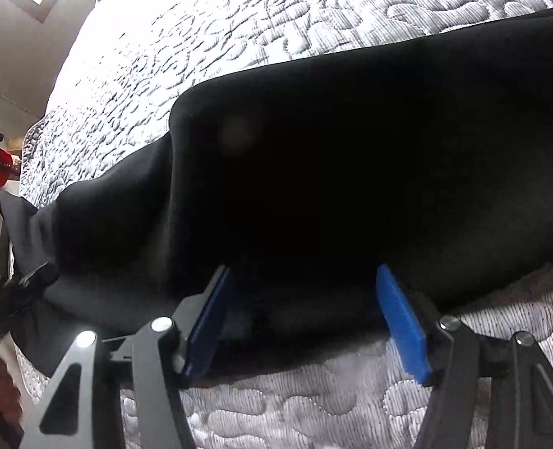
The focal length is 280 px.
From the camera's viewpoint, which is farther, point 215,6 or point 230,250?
point 215,6

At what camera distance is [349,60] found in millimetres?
103

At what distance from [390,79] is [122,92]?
30.5 centimetres

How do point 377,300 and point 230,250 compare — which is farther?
point 230,250

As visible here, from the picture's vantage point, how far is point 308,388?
0.113 metres

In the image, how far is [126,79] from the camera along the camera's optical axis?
27.2 cm

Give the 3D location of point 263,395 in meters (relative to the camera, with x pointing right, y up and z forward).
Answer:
(-0.009, -0.088, 0.123)

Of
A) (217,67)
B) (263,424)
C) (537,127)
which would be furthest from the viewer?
(217,67)

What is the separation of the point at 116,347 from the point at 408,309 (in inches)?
3.77

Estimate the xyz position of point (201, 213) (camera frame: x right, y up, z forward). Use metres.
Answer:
(-0.036, 0.005, 0.131)

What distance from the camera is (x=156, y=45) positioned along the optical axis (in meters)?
0.254

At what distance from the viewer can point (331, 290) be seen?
0.113 m

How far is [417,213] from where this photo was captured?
9.8 centimetres

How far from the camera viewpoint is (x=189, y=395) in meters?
0.144

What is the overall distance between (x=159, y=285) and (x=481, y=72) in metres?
0.197

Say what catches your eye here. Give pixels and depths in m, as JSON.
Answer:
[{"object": "pants", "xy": [394, 141], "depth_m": 0.101}, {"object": "mattress", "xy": [349, 426], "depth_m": 0.100}]

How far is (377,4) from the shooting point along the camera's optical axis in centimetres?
12.1

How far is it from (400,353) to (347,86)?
0.106m
